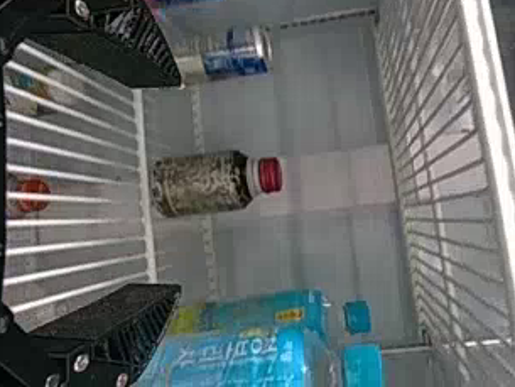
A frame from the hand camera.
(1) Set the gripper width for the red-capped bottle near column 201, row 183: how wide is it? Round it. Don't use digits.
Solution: six centimetres
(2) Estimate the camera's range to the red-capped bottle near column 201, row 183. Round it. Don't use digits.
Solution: thirty-six centimetres
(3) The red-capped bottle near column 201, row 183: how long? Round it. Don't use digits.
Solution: thirteen centimetres
